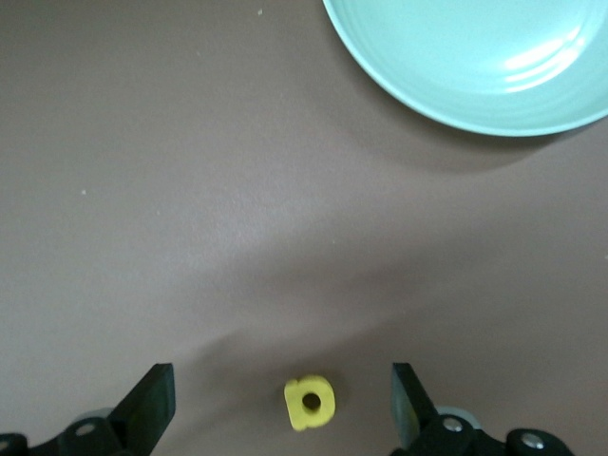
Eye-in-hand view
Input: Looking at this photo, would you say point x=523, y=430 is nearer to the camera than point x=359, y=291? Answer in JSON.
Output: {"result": true}
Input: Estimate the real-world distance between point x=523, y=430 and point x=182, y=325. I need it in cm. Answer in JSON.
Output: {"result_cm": 16.1}
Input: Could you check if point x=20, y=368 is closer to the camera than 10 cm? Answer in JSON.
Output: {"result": false}
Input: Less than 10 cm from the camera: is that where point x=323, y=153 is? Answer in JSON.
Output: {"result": false}
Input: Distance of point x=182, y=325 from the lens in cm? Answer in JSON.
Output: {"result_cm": 20.0}
